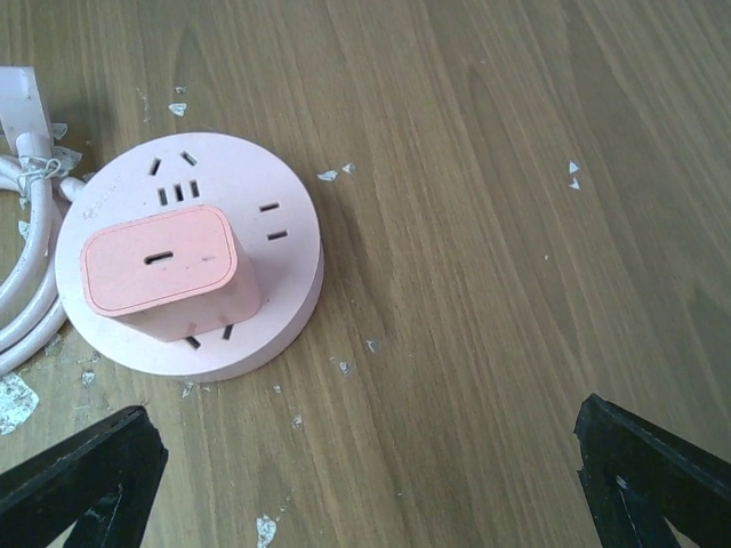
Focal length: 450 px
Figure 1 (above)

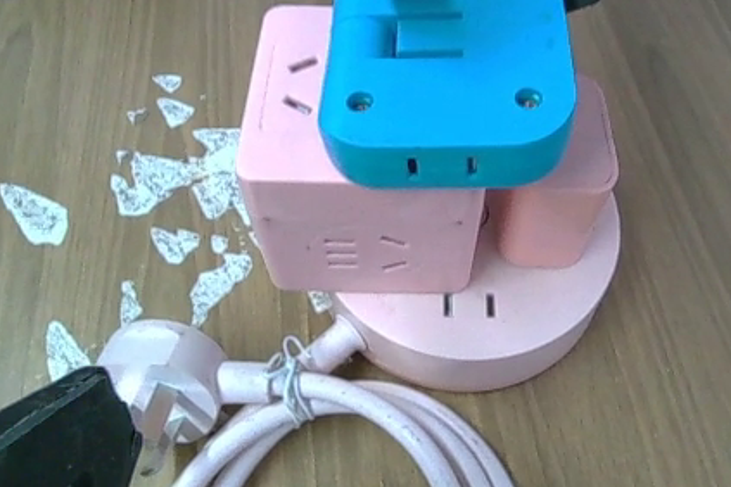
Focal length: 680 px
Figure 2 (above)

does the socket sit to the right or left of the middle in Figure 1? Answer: left
